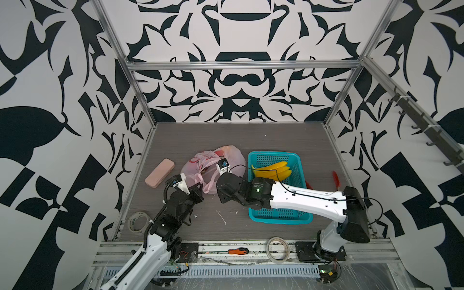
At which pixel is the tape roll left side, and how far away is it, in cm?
(134, 215), 81.4 cm
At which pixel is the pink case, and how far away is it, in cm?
(155, 178), 94.4 cm
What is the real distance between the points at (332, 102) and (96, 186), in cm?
134.9
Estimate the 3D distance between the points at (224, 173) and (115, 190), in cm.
67.3
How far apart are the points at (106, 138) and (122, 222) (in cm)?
39.8
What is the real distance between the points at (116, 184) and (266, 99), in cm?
95.0
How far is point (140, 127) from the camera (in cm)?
110.8
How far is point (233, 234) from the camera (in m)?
0.805
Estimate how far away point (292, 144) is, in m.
1.140
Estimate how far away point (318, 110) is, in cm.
121.4
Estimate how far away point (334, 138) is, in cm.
122.6
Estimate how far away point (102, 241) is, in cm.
78.7
